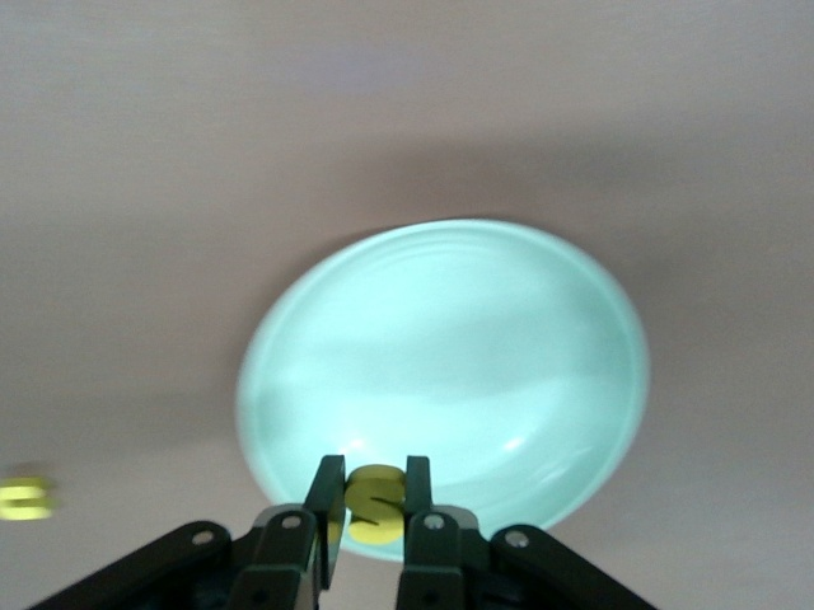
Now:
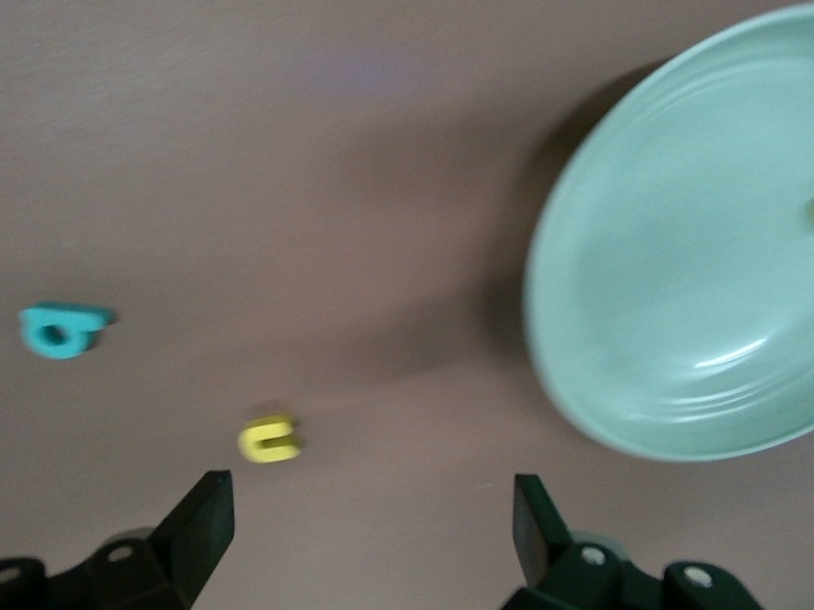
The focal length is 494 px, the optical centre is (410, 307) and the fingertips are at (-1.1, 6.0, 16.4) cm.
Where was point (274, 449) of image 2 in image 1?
[23, 508]
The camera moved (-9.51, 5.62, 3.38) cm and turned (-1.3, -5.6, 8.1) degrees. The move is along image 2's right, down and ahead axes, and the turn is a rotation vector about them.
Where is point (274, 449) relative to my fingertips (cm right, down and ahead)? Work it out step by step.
In image 1: (23, 508)
Lens distortion: small
Without the rotation = (23, 508) rotated by (1.3, 5.6, -8.1) degrees = (127, 528)
Disparity in x = 127 − 274 = -147 px
Pixels from centre = 127 − 410 = -283 px
Depth = (focal length × move right − pixels from centre × move ahead) ÷ disparity = (494 × (-9.51) − (-283) × 3.38) ÷ (-147) = (-4697.94 − (-956.54)) ÷ (-147) = -3741.4 ÷ (-147) = 25.5 cm
Right of the camera = (x − centre x) × depth ÷ focal length = (274 − 410) × 25.5 ÷ 494 = -7.0 cm
Down from the camera = (y − centre y) × depth ÷ focal length = (449 − 307) × 25.5 ÷ 494 = 7.3 cm
Offset = (right, down, depth) − fingertips = (-7.0, 7.3, 25.5) − (-1.1, 6.0, 16.4) = (-5.9, 1.3, 9.1) cm
Between the fingers? no
